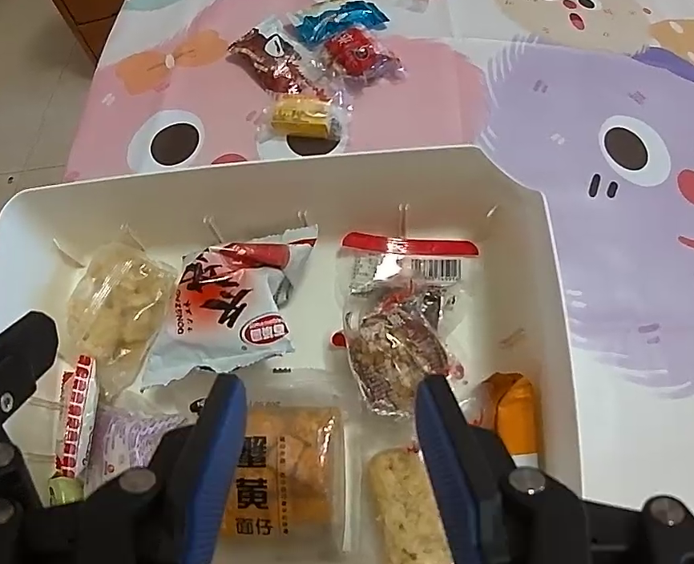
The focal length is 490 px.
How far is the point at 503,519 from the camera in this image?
0.075 metres

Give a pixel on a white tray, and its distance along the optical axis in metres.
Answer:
[247, 172], 0.245 metres

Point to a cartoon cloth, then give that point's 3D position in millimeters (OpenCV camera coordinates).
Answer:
(648, 68), at (278, -190, 355)

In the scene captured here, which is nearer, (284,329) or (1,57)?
(284,329)

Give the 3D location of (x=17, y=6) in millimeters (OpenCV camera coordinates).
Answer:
(-1471, -1218, 1566)

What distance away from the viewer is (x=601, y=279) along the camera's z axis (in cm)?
29.4

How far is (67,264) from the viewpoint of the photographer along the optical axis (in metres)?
0.310

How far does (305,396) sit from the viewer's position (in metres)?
0.261

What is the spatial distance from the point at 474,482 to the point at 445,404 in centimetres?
2.8

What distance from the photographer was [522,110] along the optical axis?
1.127ft

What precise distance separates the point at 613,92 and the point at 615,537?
38.6cm

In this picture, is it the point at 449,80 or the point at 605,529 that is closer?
the point at 605,529

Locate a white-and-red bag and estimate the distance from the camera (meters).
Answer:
[232, 316], 0.238 meters

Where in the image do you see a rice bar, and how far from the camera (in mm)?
(408, 517), 230 mm

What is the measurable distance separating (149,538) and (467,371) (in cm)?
23.5

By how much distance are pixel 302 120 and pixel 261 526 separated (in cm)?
26.5

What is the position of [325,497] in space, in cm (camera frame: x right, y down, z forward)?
(-1.0, 10.9, 23.2)

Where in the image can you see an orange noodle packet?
[284, 477]

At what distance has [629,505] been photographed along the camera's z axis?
0.796ft

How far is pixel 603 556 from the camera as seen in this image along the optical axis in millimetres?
68

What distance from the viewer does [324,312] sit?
29.7 centimetres

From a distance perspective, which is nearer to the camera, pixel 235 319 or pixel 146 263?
pixel 235 319
